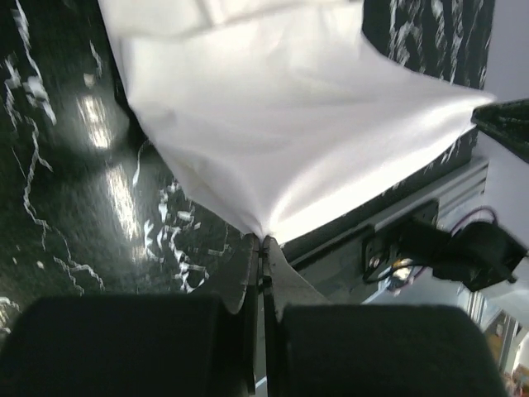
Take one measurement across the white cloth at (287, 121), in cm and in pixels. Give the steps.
Physical size ≈ 25.0 cm
Endpoints: (140, 121), (469, 121)
Size in pixels = 469 - 140 = 329 px
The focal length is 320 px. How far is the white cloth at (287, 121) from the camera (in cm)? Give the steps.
Depth = focal length * physical size / size in pixels = 320 * 25.0 / 329 = 24.3 cm
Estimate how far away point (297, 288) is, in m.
0.09
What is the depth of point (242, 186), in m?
0.16
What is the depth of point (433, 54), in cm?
45.0
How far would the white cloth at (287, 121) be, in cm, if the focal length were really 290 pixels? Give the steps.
Depth = focal length * physical size / size in pixels = 290 * 25.0 / 329 = 22.0 cm
